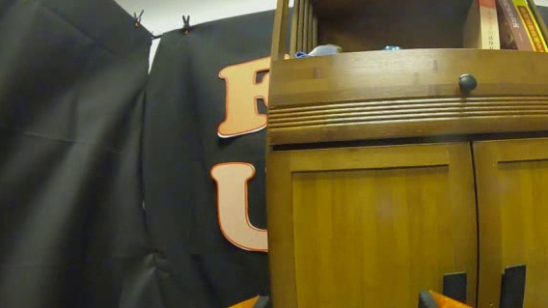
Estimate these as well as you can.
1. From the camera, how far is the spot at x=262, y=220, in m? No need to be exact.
About 0.94m.
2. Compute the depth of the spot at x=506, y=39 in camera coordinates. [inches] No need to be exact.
The camera is 20in from the spot at x=506, y=39.
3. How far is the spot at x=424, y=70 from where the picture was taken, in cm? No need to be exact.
It's 40cm away.
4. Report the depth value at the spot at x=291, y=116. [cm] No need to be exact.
Its depth is about 44cm.
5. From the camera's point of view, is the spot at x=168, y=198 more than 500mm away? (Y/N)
Y
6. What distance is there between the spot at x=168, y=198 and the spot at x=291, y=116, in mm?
roughly 712mm
